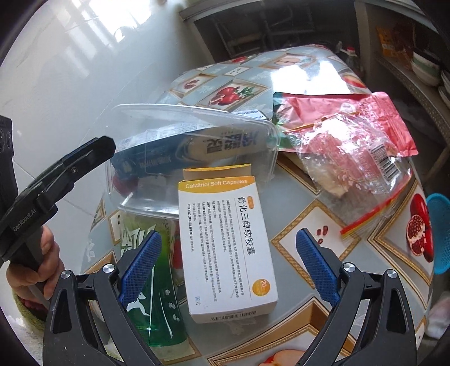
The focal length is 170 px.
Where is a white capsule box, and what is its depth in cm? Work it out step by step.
Position in the image: (225, 248)
Endpoints: (181, 248), (267, 237)
Span in pixels = √((267 − 181)² + (248 − 237)²) = 87 px
True span ≈ 6.5 cm
Depth = focal length × true span / span in pixels = 170 × 6.5 / 87 = 12.7 cm
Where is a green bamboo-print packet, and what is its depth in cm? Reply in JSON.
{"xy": [157, 296], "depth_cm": 12.3}
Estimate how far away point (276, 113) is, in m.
0.213
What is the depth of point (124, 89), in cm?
38.1
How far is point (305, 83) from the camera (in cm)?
26.4
